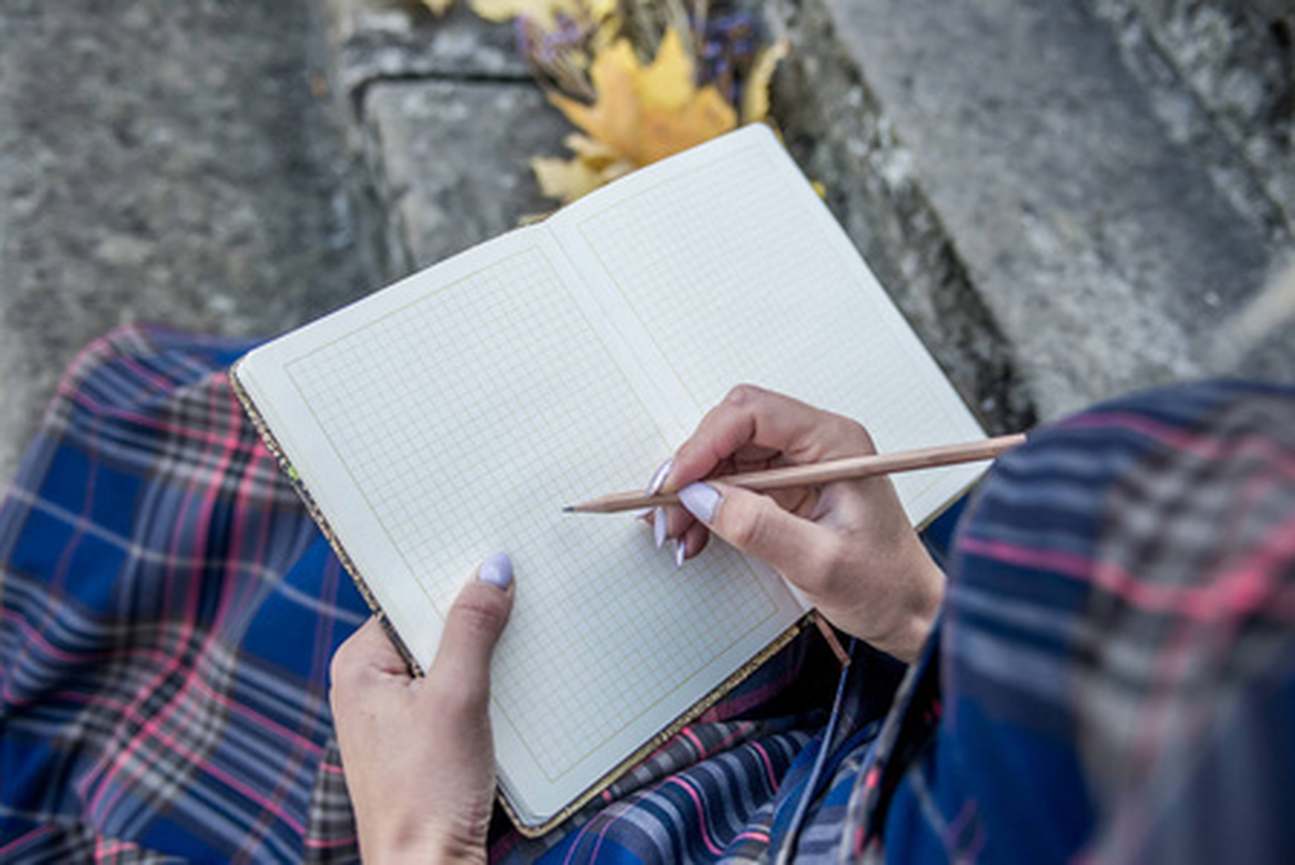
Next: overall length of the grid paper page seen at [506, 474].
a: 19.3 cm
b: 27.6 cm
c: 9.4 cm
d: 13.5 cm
a
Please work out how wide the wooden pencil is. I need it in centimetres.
0.6 cm.
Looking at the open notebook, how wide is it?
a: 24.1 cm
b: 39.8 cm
a
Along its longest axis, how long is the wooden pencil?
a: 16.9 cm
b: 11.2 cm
a
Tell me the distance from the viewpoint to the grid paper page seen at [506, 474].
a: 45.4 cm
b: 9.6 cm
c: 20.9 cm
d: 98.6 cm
a
